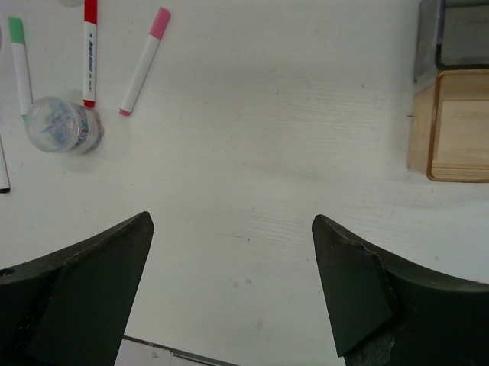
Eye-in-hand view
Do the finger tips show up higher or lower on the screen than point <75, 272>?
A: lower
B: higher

B

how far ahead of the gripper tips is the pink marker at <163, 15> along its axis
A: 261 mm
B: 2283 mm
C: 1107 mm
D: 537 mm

A

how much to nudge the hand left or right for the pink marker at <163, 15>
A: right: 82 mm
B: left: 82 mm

B

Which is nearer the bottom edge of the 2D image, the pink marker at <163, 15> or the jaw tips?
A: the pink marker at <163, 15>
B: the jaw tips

B

